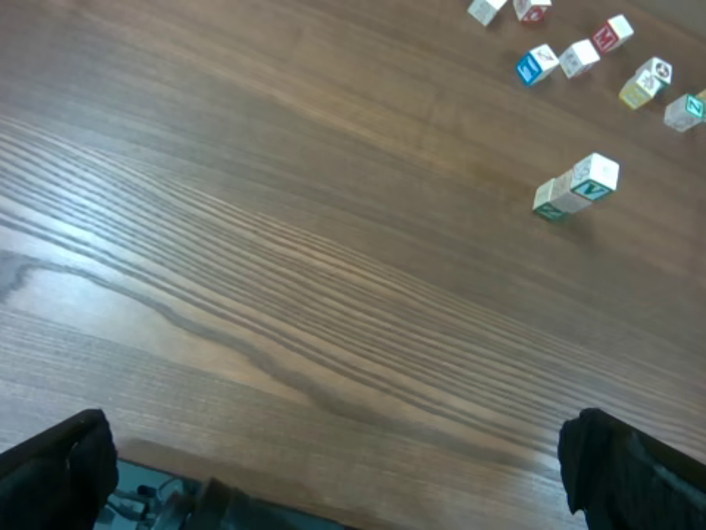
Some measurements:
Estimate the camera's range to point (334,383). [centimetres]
43

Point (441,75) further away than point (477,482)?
Yep

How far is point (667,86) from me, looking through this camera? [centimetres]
61

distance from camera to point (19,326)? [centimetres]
37

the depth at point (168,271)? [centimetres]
42

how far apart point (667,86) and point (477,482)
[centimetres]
54

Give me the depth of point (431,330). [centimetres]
47

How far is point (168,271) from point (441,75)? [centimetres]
37

